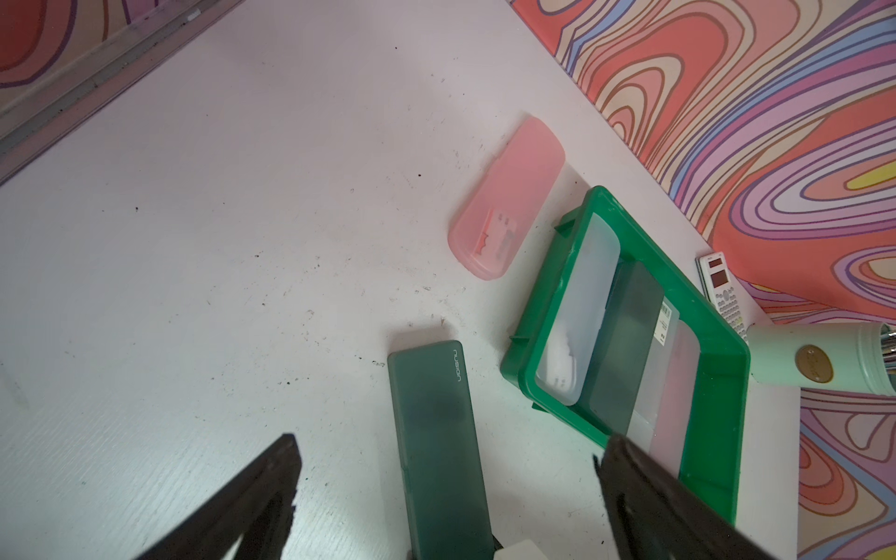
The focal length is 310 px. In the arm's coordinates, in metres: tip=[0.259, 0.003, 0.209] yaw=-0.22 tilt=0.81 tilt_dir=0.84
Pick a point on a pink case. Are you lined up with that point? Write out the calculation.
Pink case: pixel (496, 218)
Spot straight below the gripper: (342, 386)
Error right in the image ≈ 0.148 m
Error up in the image ≈ 0.161 m
Image right, in the arm's axes = (cos(yaw), sin(yaw)) = (cos(-0.22), sin(-0.22)) = (0.976, -0.218)
Image up, in the arm's axes = (-sin(yaw), cos(yaw)) = (0.218, 0.976)
Move = error right * image right + error up * image up = 0.148 * (0.976, -0.218) + 0.161 * (0.218, 0.976) = (0.180, 0.125) m
Target = tip + move = (0.259, 0.003) + (0.180, 0.125) = (0.439, 0.128) m
Distance to move = sqrt(0.180^2 + 0.125^2) = 0.219 m
Lined up (within 0.02 m)? 0.219 >= 0.02, so no
